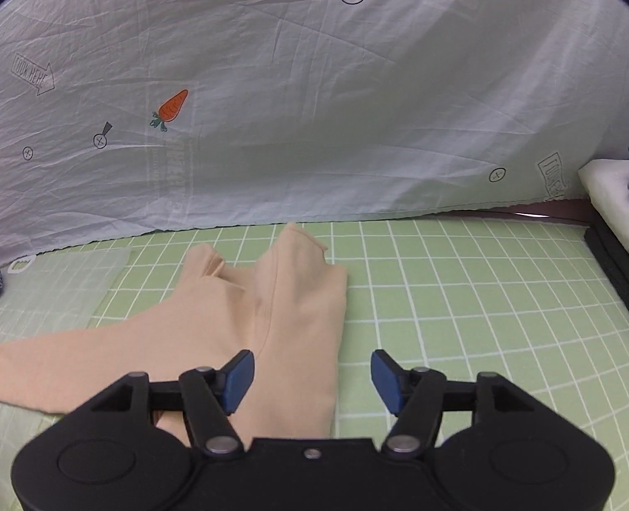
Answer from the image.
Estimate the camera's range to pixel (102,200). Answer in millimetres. Maybe 432 millimetres.
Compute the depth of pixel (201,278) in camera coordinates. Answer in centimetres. Approximately 28.5 centimetres.
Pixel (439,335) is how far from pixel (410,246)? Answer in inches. About 5.5 inches apart.
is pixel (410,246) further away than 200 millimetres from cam Yes
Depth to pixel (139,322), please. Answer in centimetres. Its depth is about 27.6 centimetres.
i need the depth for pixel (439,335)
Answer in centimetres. Looks like 25.9 centimetres.
